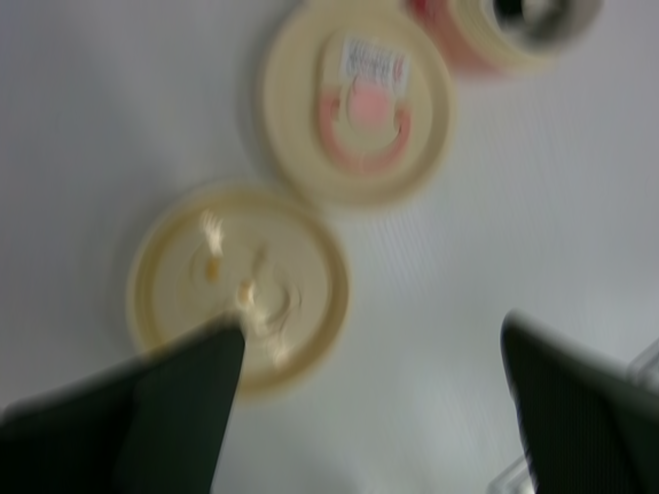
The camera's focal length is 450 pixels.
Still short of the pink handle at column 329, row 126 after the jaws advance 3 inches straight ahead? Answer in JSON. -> {"result": true}
